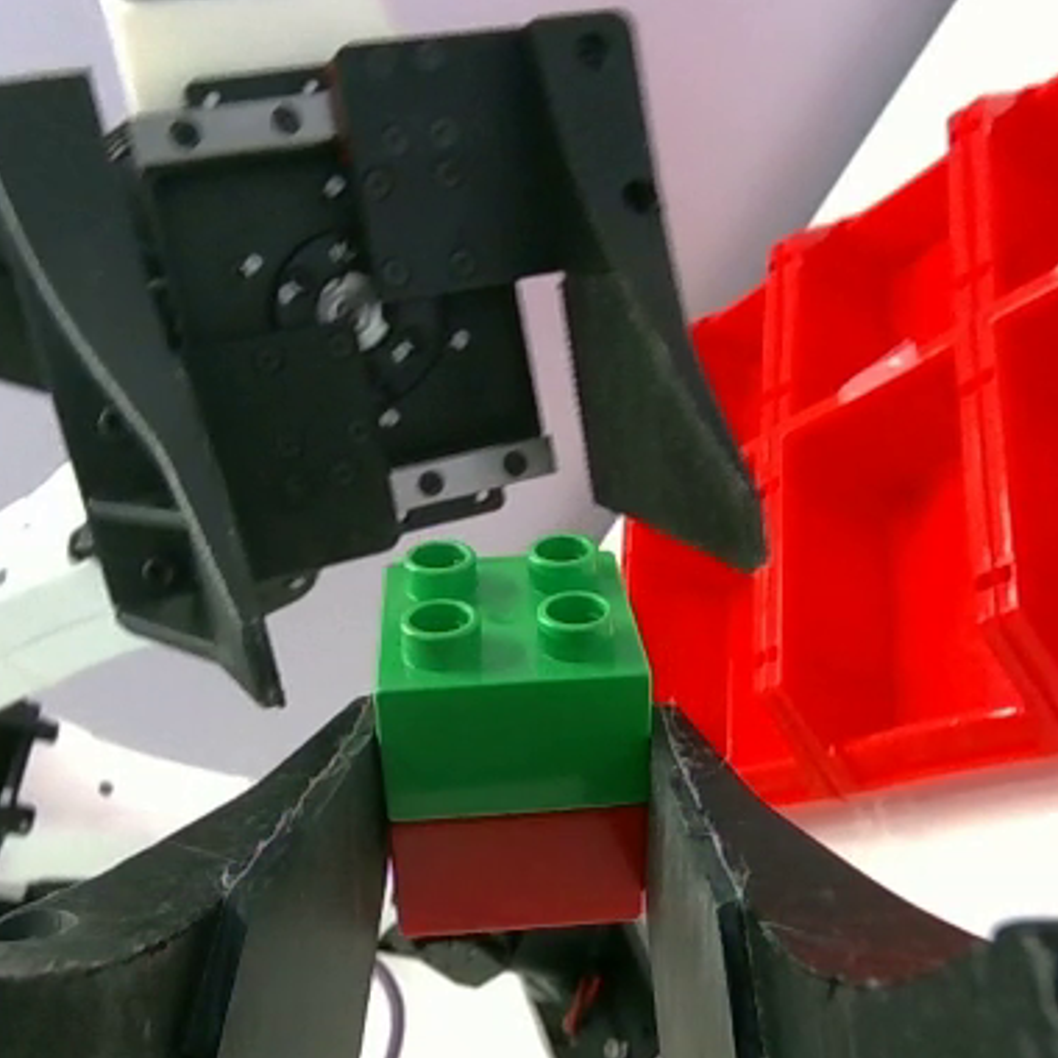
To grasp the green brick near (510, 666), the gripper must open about 3.1 cm.
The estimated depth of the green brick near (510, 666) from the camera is 12.7 cm.
